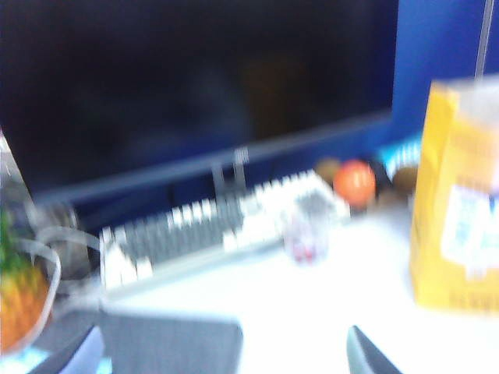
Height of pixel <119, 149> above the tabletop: 224 mm
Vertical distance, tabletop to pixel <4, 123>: 289 mm
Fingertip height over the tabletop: 297 mm
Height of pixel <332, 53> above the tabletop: 301 mm
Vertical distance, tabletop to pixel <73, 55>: 354 mm
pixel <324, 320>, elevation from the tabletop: 0 mm
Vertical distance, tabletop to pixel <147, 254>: 40 mm
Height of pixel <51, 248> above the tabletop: 91 mm
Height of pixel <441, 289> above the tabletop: 37 mm
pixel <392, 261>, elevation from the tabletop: 0 mm
